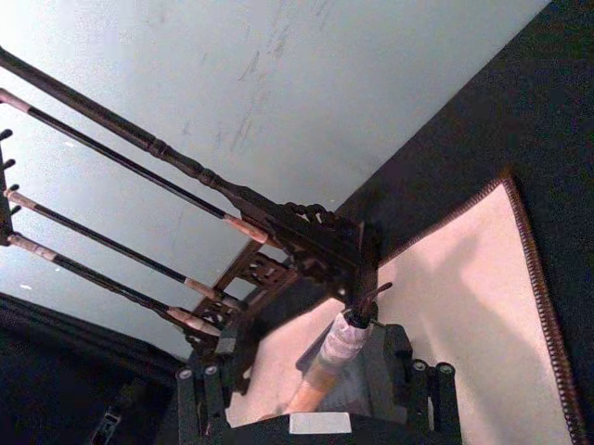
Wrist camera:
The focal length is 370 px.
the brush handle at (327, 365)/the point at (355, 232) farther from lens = The point at (355, 232).
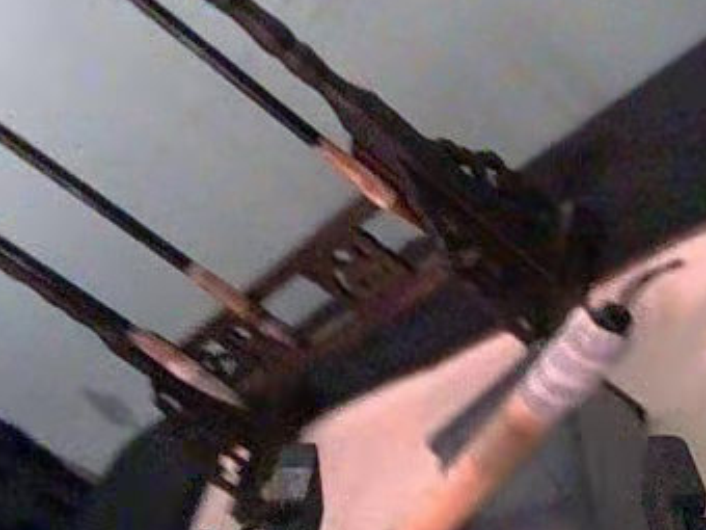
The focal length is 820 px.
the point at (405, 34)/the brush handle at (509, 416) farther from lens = The point at (405, 34).
